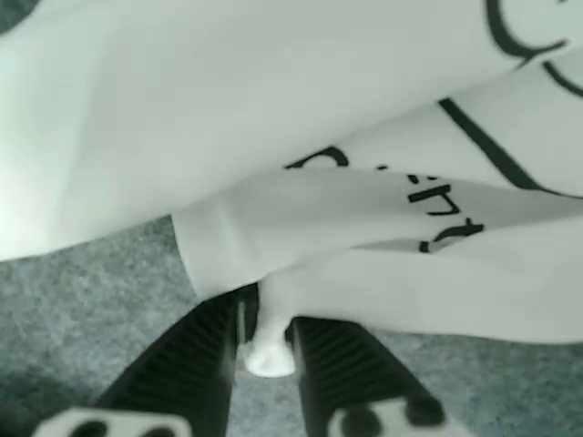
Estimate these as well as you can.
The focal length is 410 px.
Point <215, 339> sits 12.1 centimeters from the camera.
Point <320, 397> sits 10.2 centimeters from the camera.
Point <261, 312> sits 14.0 centimeters from the camera.
